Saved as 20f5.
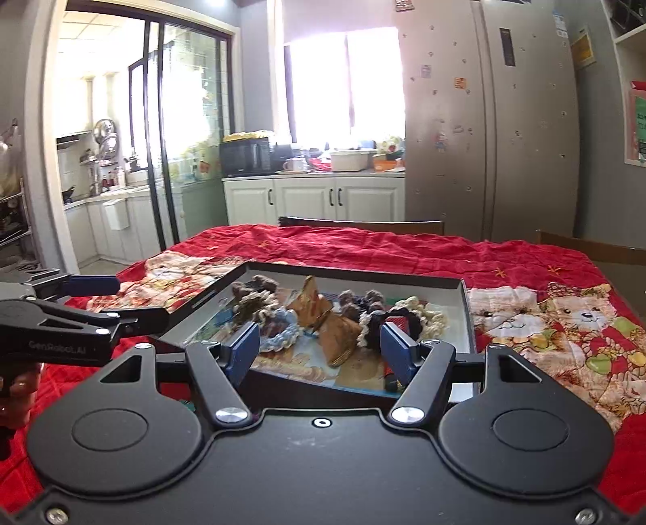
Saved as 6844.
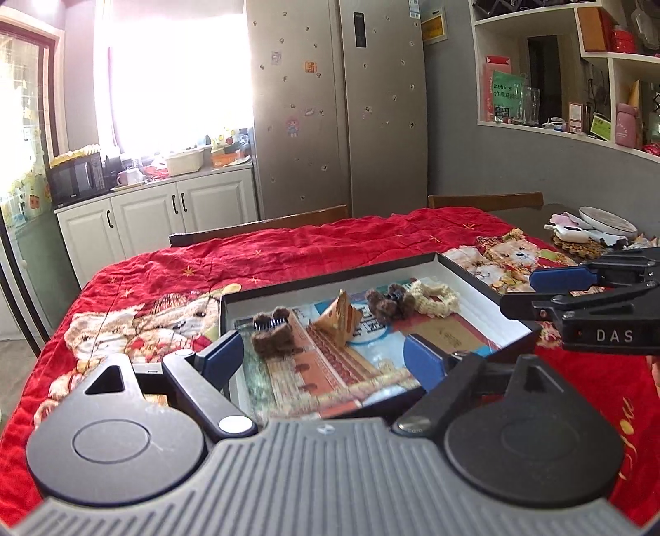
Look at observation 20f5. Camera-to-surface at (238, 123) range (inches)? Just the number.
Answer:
91.7
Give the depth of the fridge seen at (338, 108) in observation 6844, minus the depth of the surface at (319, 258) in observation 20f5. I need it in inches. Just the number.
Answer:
30.6
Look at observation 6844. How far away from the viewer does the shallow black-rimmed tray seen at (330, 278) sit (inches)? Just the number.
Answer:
16.1
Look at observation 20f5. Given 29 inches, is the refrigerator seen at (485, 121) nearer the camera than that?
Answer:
No
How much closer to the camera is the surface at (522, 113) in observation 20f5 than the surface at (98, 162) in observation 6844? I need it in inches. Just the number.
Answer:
13.1
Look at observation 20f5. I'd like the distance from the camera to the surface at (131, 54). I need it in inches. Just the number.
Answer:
99.3
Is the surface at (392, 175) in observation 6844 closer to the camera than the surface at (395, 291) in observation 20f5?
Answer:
No
